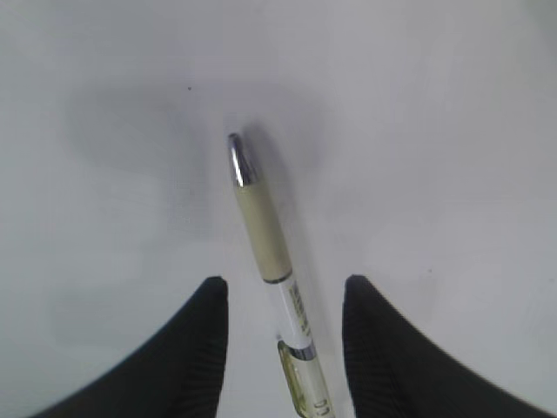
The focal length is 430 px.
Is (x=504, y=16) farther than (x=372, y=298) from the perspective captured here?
Yes

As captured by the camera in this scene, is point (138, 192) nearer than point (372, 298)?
No

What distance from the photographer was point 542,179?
0.16m

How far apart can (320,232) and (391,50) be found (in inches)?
2.63

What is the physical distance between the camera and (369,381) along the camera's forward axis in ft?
0.31

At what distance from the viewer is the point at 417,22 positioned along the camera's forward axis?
0.434 ft

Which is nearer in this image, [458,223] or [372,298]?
[372,298]

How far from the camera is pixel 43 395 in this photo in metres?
0.18

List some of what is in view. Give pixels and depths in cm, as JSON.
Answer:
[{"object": "pen", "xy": [269, 260], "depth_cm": 15.1}]

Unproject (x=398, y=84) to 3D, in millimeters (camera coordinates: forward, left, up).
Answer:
(139, -39, 36)

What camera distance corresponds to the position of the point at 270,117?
139 mm

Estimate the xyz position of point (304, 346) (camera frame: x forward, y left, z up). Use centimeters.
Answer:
(16.9, -1.0, -5.9)

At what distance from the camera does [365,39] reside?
0.13 m

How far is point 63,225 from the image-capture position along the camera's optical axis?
147mm

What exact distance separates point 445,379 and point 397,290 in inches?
4.12

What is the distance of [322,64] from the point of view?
13.4 centimetres

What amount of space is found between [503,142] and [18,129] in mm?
160

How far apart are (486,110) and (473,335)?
10.0cm
